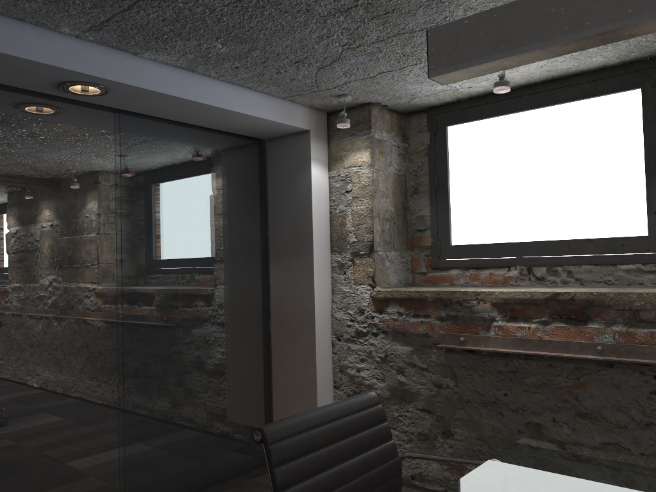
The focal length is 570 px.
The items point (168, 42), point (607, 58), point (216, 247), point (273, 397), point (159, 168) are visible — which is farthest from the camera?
point (273, 397)

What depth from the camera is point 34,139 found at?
2535mm

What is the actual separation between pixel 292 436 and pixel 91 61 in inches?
69.8

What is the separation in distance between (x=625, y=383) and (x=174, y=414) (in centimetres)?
217

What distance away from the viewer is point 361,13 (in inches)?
84.1

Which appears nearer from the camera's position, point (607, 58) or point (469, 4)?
point (469, 4)

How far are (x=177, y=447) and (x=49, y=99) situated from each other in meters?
1.84

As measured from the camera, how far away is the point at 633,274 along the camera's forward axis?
107 inches

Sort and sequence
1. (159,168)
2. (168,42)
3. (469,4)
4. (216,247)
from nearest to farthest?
(469,4)
(168,42)
(159,168)
(216,247)

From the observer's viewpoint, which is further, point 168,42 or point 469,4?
point 168,42

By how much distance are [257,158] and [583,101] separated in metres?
1.86

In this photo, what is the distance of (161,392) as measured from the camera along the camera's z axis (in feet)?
9.66

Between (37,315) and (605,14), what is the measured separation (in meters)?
2.43

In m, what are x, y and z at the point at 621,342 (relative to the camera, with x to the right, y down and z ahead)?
(1.23, 0.41, 2.39)

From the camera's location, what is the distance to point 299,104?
10.8 ft

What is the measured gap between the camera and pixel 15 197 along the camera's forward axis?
8.08 ft

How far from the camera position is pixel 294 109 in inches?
128

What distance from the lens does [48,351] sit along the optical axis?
8.33 ft

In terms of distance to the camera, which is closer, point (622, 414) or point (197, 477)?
point (622, 414)

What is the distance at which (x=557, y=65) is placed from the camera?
9.06 feet

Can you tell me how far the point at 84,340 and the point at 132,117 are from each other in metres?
1.13

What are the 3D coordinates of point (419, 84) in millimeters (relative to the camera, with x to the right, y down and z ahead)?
(482, -850, 2991)

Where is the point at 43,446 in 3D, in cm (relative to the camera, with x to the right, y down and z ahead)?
(-125, 88, 251)
